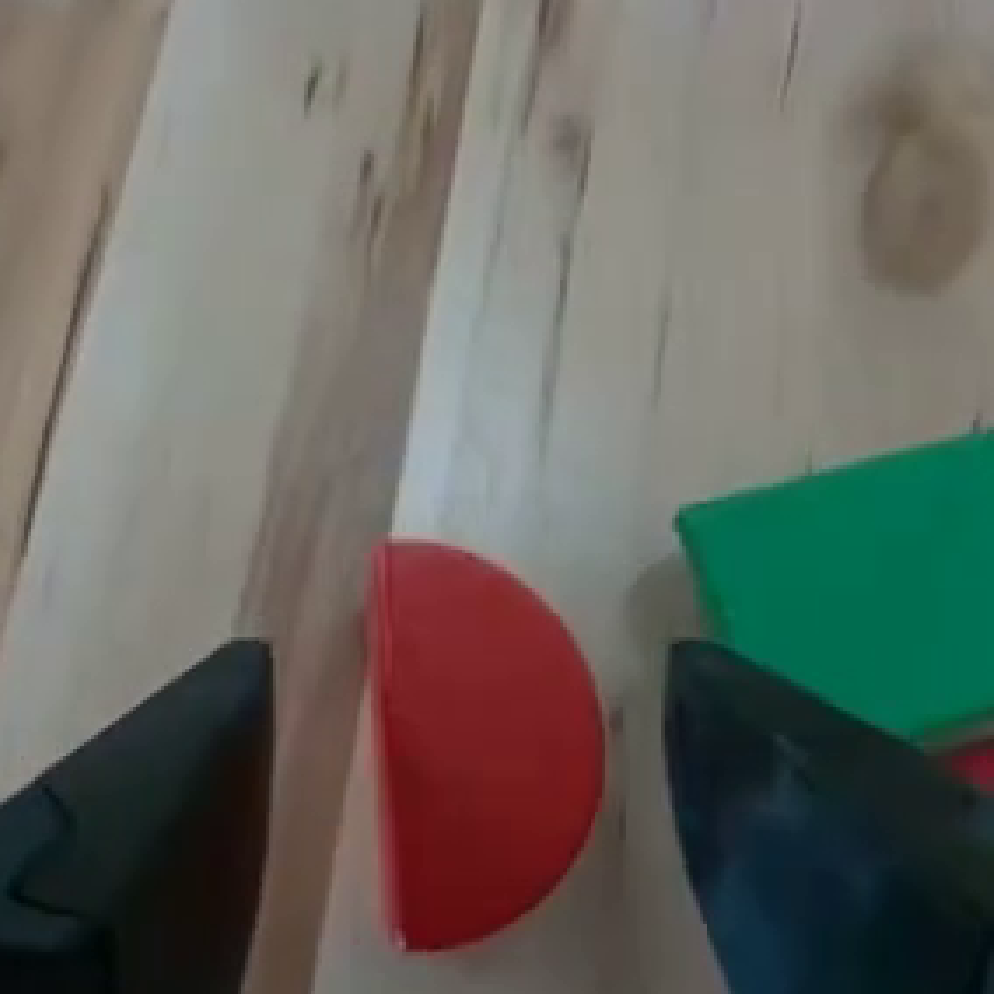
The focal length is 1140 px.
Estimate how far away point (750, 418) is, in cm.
14.6
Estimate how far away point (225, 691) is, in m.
0.092
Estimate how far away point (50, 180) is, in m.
0.152
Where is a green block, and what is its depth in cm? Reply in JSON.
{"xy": [880, 565], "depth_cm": 12.0}
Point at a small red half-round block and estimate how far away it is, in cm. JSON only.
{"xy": [484, 687], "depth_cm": 10.1}
